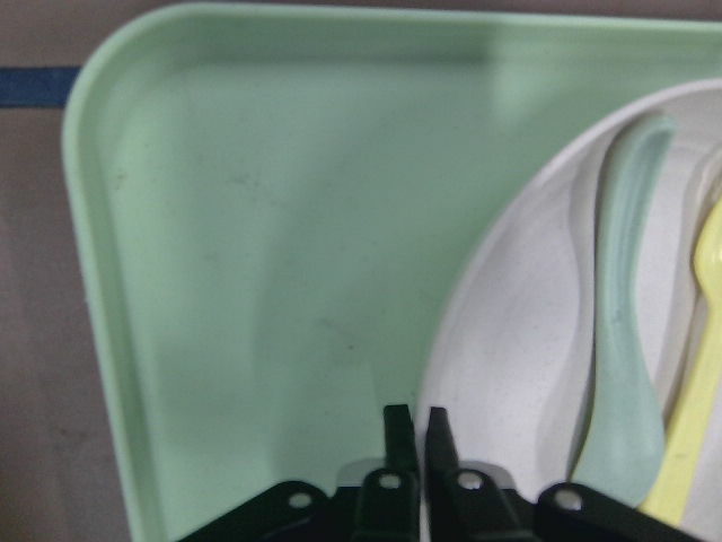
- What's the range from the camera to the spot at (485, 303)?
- Maybe 6.4 in.
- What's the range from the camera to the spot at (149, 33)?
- Maybe 5.1 in.
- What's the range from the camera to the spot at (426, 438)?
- Maybe 5.5 in.
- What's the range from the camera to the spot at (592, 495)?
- Maybe 4.3 in.
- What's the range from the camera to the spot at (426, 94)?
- Maybe 6.1 in.
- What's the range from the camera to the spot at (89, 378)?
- Maybe 5.6 in.
